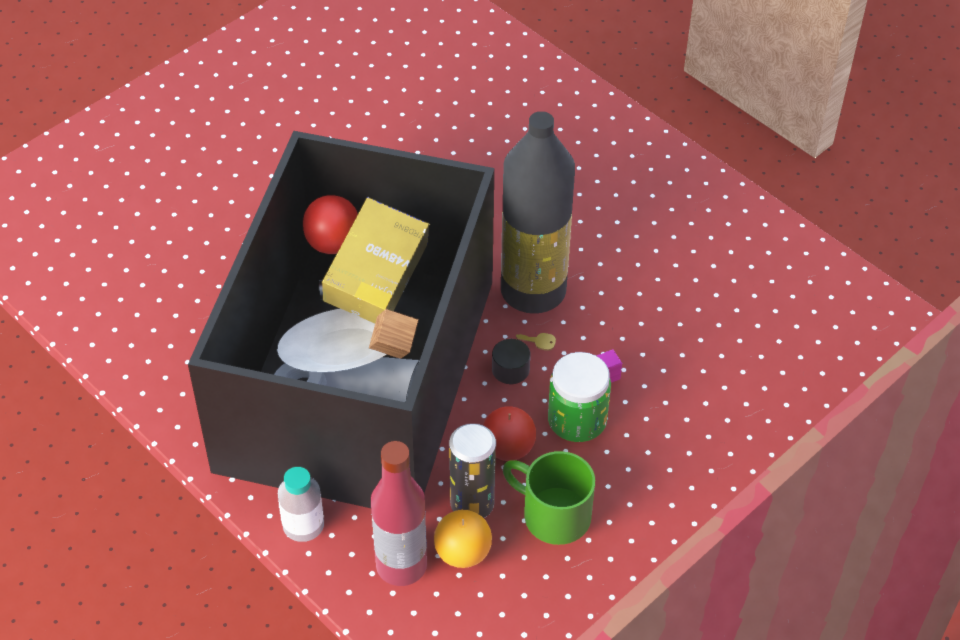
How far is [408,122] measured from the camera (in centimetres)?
244.4

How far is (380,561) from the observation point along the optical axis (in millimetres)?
1944

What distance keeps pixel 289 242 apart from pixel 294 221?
2.8 centimetres

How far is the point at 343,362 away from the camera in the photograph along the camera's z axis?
203.2cm

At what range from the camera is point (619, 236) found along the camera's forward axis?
230.9cm

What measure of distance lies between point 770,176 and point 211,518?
4.432ft

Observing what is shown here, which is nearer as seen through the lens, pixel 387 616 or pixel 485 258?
pixel 387 616

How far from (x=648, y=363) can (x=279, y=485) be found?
1.632 ft

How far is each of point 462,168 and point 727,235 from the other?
431 mm

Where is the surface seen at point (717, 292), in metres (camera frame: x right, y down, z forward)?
(0.315, -0.037, 2.248)

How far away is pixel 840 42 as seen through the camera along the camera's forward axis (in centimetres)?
326.4

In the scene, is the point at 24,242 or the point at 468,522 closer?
the point at 468,522

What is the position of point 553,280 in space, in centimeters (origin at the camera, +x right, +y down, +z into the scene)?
(9.5, -5.1, 218.1)

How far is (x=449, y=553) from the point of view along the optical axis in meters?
1.945

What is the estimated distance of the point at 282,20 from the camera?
101.57 inches

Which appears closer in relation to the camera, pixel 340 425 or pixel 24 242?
pixel 340 425

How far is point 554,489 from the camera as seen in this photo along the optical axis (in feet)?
6.718
